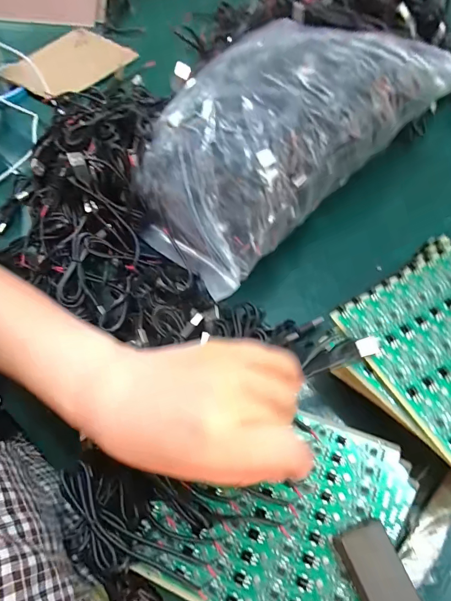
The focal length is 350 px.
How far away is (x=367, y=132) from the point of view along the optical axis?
0.33 meters

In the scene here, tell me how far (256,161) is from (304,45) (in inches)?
4.79

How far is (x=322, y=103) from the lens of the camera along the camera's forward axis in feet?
1.01

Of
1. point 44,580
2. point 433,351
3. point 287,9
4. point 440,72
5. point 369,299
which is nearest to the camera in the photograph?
point 44,580

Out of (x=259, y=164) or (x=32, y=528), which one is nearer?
(x=32, y=528)

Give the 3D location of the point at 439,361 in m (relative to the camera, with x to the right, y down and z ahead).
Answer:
(0.148, 0.043, 0.232)

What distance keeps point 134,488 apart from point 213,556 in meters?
0.08

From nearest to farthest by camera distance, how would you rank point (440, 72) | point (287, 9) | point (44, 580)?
point (44, 580) → point (440, 72) → point (287, 9)

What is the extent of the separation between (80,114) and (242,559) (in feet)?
1.44

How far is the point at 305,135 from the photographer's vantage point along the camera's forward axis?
0.992ft

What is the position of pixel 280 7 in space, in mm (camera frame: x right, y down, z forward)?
(59, -309, 400)

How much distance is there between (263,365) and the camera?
187 mm

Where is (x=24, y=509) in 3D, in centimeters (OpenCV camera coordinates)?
(-10.6, 11.1, 17.6)

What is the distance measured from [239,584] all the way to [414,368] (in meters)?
0.18

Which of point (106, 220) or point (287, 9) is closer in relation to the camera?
point (106, 220)

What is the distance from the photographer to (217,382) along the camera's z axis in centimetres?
16.2

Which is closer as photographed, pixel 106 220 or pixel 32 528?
pixel 32 528

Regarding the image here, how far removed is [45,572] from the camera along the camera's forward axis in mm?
158

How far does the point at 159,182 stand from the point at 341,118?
0.556ft

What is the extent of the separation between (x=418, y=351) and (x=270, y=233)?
6.08 inches

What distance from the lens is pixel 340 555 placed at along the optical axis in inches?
8.23

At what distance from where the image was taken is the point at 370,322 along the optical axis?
0.827 ft

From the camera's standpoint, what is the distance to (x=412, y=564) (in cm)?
21.6
